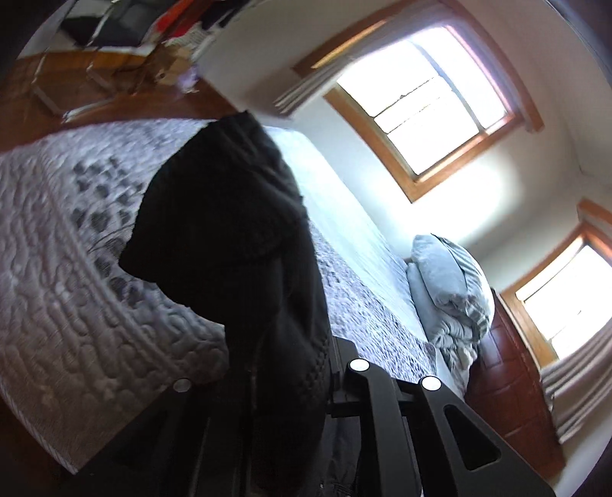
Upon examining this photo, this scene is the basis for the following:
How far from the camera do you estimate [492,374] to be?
1135mm

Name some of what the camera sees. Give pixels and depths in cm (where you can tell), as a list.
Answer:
- pants (237,229): 7.0 cm
- wooden headboard (509,375)
- crumpled light blue duvet (448,291): 111.4 cm

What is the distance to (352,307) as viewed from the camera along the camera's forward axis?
0.641 meters

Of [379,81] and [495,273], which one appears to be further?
[495,273]

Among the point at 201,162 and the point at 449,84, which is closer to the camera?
the point at 201,162

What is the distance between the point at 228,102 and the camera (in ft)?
6.569

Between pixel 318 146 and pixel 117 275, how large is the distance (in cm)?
215.4

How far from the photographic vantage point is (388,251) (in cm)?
153.9

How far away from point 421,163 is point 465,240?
3.267 ft

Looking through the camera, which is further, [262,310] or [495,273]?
[495,273]

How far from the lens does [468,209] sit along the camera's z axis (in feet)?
6.738

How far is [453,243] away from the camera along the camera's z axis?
4.887ft

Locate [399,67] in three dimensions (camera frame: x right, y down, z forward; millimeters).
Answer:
(935, -1927, 1623)

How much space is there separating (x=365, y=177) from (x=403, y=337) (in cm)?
162.5

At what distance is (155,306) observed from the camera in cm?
17.3

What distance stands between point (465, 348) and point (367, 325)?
1.079m

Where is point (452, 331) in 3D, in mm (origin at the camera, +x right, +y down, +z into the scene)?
(840, 412, 1112)

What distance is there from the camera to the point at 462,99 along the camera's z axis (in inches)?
61.33
